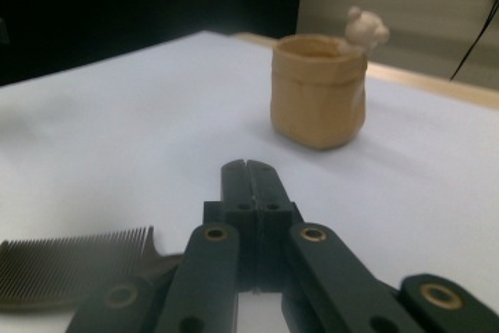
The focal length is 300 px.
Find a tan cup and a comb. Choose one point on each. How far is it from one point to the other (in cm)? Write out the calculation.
Tan cup: pixel (318, 106), depth ≈ 23.7 cm
Comb: pixel (40, 274), depth ≈ 18.0 cm
Gap across the image ≈ 21.7 cm
Depth gap = 23.7 - 18.0 = 5.7 cm
Straight-line distance = sqrt(gap across the image^2 + depth gap^2) = sqrt(21.7^2 + 5.7^2) = 22.4 cm
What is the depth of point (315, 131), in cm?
24.8
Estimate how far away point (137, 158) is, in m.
0.272
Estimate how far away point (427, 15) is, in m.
1.199
